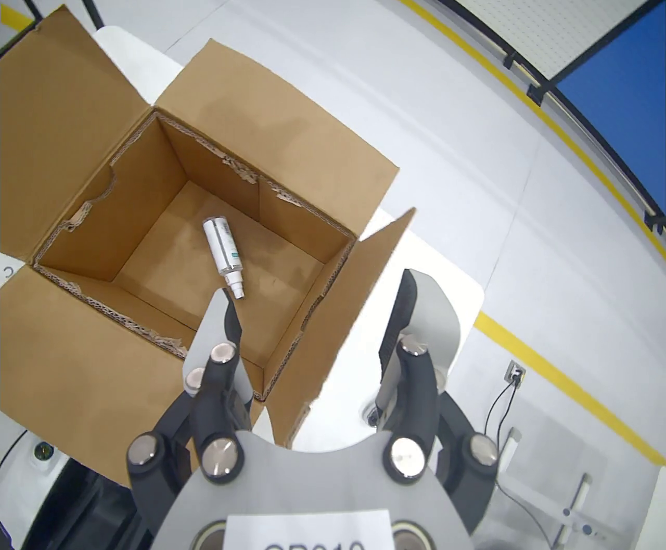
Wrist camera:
* **depth to point (335, 47) (m):** 1.366
* **straight-line distance point (497, 378) to point (165, 113) (m):** 1.648
* **point (148, 326) distance from lens (m):** 0.291
* **estimated depth of point (438, 403) (m):** 0.070
* **point (544, 383) camera depth (m):** 1.364
* **est. distance point (438, 403) to point (208, 338) (m):** 0.084
